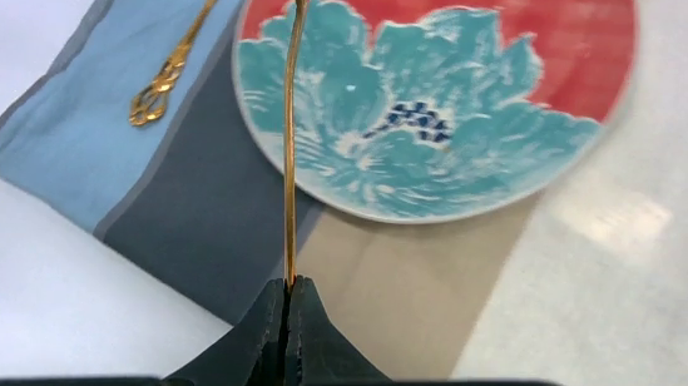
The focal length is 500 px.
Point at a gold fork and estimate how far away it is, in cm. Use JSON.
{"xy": [149, 104], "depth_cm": 32.6}
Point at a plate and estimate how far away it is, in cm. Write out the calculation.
Position in the image: (466, 54)
Edge pixels: (297, 72), (629, 72)
Apparent size = 629 - 297 = 332 px
Real size ≈ 17.4 cm
Depth = focal length · real size / apparent size = 500 · 17.4 / 332 = 26.2 cm
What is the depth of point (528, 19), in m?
0.270
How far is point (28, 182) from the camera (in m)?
0.330
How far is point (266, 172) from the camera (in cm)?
29.6
